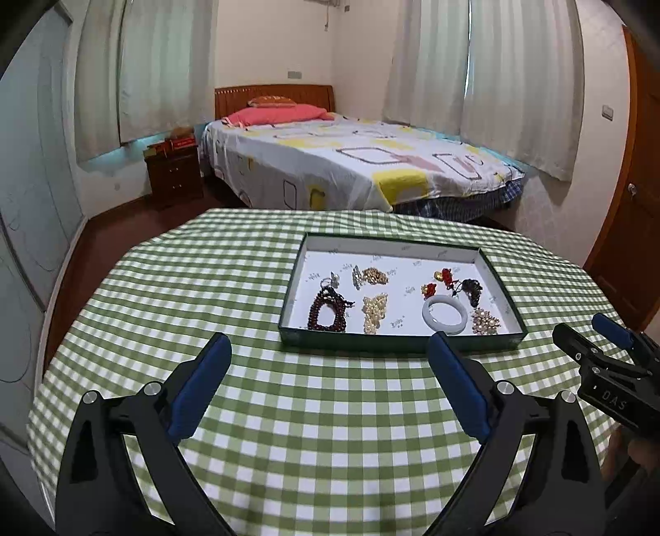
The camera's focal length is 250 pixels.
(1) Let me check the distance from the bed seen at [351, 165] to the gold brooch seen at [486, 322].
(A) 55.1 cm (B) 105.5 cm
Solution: A
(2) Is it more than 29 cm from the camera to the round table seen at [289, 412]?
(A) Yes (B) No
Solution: B
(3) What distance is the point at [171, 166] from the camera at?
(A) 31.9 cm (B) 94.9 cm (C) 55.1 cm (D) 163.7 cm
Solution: D
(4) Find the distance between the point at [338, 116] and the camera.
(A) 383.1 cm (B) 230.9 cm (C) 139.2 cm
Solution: B
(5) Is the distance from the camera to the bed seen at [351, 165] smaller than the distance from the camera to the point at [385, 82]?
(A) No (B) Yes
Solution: B
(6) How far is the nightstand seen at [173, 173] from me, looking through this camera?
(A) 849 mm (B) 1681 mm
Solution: B
